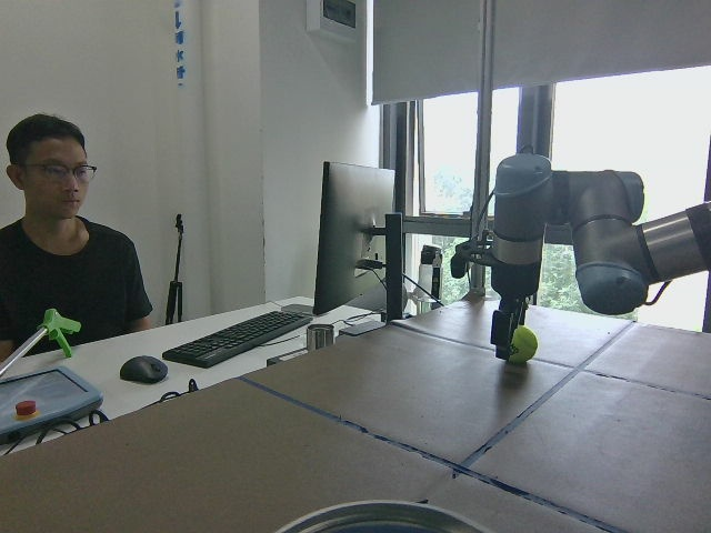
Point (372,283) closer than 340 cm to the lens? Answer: Yep.
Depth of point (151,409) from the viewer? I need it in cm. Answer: 70.6 cm or so.
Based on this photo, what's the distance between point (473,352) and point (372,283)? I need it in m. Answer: Close to 0.462 m.
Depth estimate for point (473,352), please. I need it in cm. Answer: Point (473,352) sits about 95.1 cm away.
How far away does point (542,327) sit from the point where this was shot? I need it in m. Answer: Around 1.125 m.
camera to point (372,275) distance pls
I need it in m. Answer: Looks like 1.349 m.
